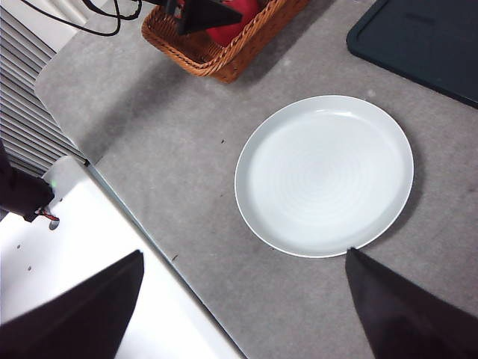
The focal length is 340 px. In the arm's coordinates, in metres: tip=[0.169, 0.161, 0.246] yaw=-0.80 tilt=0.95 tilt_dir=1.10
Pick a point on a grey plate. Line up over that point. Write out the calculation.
Grey plate: at (324, 175)
Spot straight below the gripper: (347, 325)
Offset right in the image: about -0.001 m
Offset up in the image: about 0.148 m
Image right, in the arm's axes = (cos(yaw), sin(yaw)) = (cos(-0.80), sin(-0.80)) = (0.697, -0.717)
Image up, in the arm's axes = (-sin(yaw), cos(yaw)) = (0.717, 0.697)
Move = offset right * image right + offset up * image up = -0.001 * (0.697, -0.717) + 0.148 * (0.717, 0.697) = (0.105, 0.104) m
New position = tip + move = (0.169, 0.161) + (0.105, 0.104) = (0.274, 0.265) m
Distance to move = sqrt(0.105^2 + 0.104^2) = 0.148 m
Lined up to begin with (within 0.02 m)? 0.148 >= 0.02, so no
